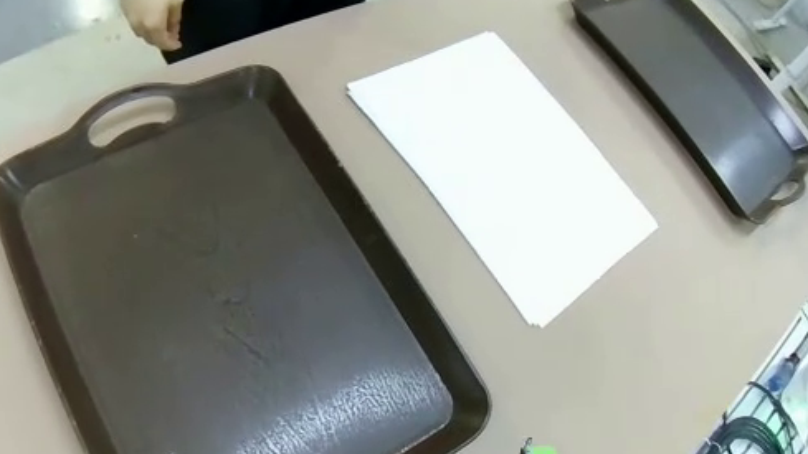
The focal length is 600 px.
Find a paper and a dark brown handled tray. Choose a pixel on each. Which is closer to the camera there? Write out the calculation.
Paper: pixel (527, 189), depth ≈ 57.2 cm
Dark brown handled tray: pixel (230, 316), depth ≈ 46.5 cm
Comparison: 46.5 < 57.2
Answer: dark brown handled tray
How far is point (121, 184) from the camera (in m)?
0.491
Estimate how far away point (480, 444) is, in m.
0.465
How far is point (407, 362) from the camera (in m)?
0.476
